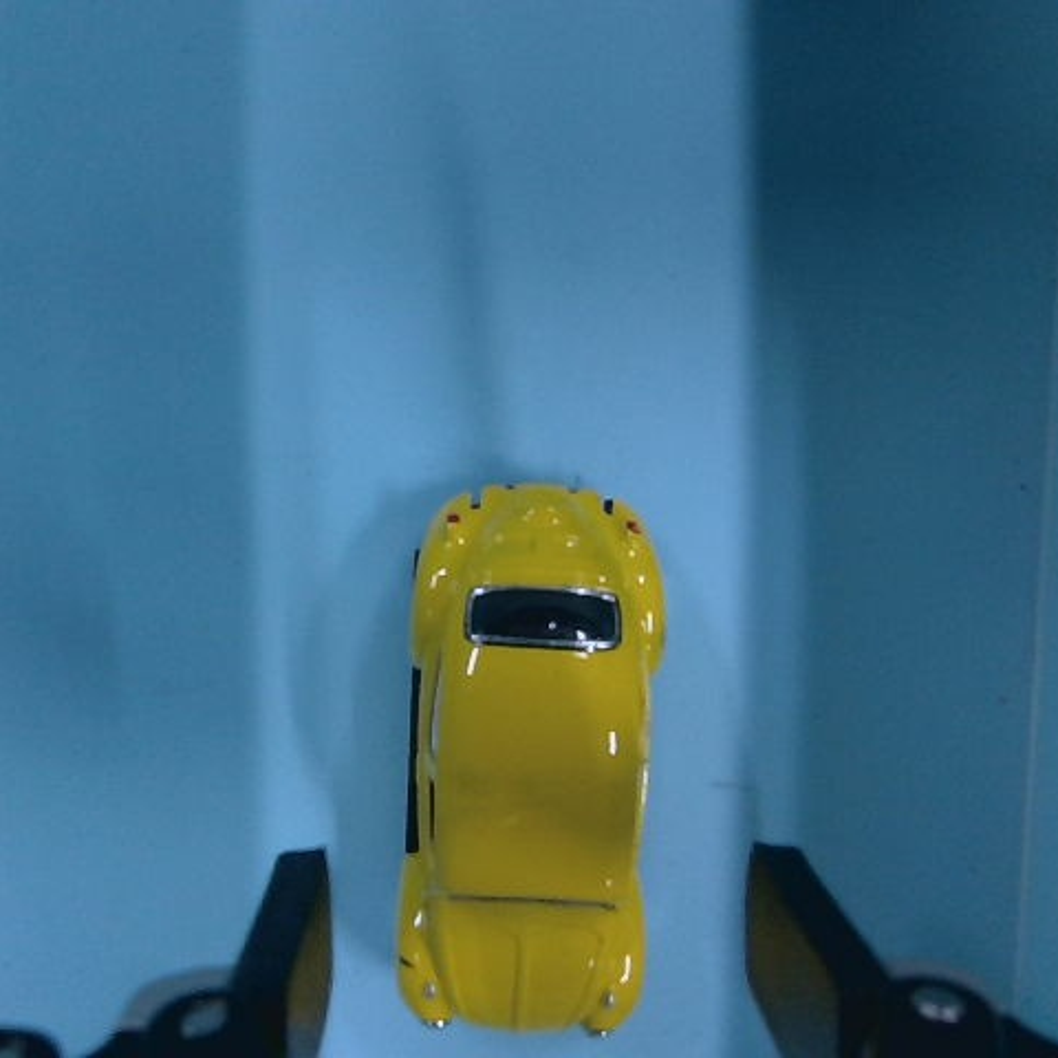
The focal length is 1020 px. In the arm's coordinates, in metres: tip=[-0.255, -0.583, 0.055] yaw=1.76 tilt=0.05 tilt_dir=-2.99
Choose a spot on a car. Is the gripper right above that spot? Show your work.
Car: at (536, 583)
Where the gripper would land: (532, 869)
Offset right in the image ≈ 0.001 m
Offset up in the image ≈ 0.049 m
Image right, in the arm's axes = (cos(yaw), sin(yaw)) = (cos(1.76), sin(1.76)) = (-0.188, 0.982)
Image up, in the arm's axes = (-sin(yaw), cos(yaw)) = (-0.982, -0.188)
Move = offset right * image right + offset up * image up = 0.001 * (-0.188, 0.982) + 0.049 * (-0.982, -0.188) = (-0.048, -0.008) m
Goal = tip + move = (-0.255, -0.583) + (-0.048, -0.008) = (-0.303, -0.591) m
Length of the move = sqrt((-0.048)^2 + (-0.008)^2) = 0.049 m
Lined up (within 0.02 m)? 0.049 >= 0.02, so no
